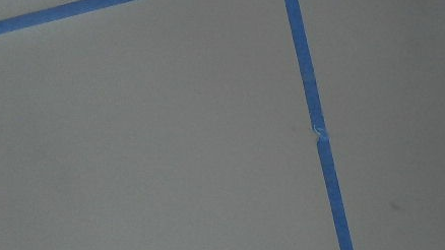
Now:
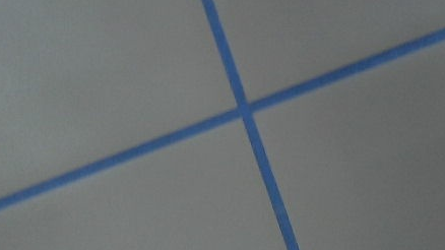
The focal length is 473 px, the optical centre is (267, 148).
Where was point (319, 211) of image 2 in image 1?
[351, 82]
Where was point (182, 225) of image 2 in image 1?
[196, 81]
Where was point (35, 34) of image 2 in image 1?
out of view
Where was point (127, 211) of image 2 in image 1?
[135, 60]
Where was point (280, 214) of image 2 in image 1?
[308, 81]
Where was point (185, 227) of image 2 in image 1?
[200, 84]
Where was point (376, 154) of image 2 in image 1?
[424, 25]
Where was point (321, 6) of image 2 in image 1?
out of view
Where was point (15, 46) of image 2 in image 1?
out of view
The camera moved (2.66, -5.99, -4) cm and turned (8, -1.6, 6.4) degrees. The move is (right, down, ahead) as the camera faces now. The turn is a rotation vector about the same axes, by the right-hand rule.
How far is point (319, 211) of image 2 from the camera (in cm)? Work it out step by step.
In image 1: (351, 82)
Lens distortion: small
With the camera's turn undone = (351, 82) rotated by (-8, 1.6, -6.4) degrees = (360, 139)
Shift in y = 139 - 211 = -72 px
Pixels from centre = 139 - 148 = -9 px
Depth = (focal length × move down - pixels from centre × move ahead) / shift = (473 × (-5.99) - (-9) × (-4)) / (-72) = (-2833.27 - 36) / (-72) = -2869.27 / (-72) = 39.9 cm
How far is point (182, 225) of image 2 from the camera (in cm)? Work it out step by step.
In image 1: (196, 81)
Lens distortion: small
With the camera's turn undone = (196, 81) rotated by (-8, 1.6, -6.4) degrees = (207, 155)
Shift in y = 155 - 225 = -70 px
Pixels from centre = 155 - 148 = 7 px
Depth = (focal length × move down - pixels from centre × move ahead) / shift = (473 × (-5.99) - 7 × (-4)) / (-70) = (-2833.27 - (-28)) / (-70) = -2805.27 / (-70) = 40.1 cm
